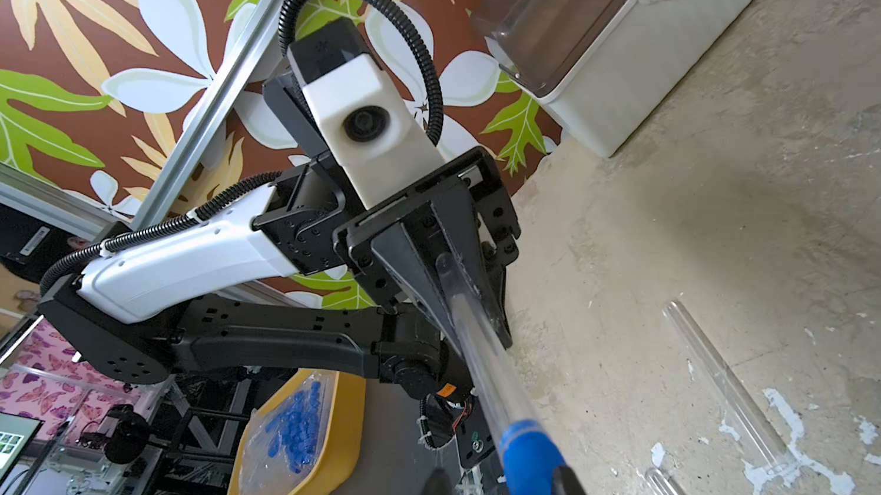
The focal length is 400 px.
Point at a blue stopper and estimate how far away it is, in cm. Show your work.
Location: (532, 455)
Edge pixels: (506, 477), (564, 464)
Size in pixels = √((564 - 506)² + (477 - 464)²) = 59 px
Actual size ≈ 1.4 cm
Distance = focal length · actual size / size in pixels = 400 · 1.4 / 59 = 9.5 cm
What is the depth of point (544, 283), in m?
0.523
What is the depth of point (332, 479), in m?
0.619
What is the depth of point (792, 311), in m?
0.306
